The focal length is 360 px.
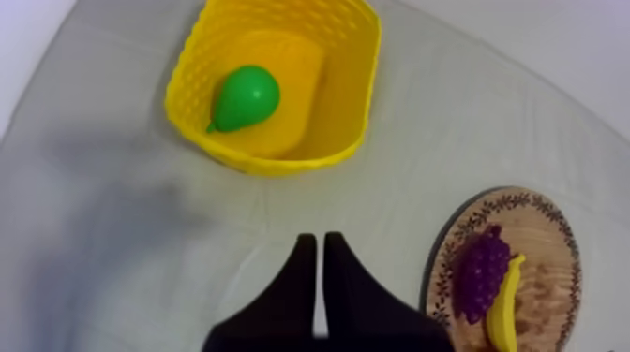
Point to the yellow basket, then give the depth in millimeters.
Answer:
[361,112], 363 millimeters

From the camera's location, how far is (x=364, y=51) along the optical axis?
0.394 m

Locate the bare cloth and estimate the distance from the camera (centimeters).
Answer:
(112, 234), 38.6 centimeters

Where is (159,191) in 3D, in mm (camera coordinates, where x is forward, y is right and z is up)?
(410, -187, -15)

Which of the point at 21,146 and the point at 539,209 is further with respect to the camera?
the point at 539,209

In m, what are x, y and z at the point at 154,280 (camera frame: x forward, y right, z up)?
(0.384, -0.188, -0.119)

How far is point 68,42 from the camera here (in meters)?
0.425

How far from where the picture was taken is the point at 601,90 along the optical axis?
19.88 inches

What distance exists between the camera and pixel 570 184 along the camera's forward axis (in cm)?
51.6

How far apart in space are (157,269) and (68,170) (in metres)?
0.178

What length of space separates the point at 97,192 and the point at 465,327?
510mm

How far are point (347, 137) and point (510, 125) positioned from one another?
32.6 cm

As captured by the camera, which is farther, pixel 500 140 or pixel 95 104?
pixel 500 140

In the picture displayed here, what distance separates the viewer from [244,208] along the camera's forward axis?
1.396ft

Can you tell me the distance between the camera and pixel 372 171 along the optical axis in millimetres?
466

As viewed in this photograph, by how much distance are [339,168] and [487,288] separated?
247mm

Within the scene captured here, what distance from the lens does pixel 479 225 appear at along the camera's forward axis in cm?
45.9

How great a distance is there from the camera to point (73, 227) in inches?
14.83

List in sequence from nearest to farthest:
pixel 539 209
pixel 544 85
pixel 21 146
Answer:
1. pixel 21 146
2. pixel 539 209
3. pixel 544 85
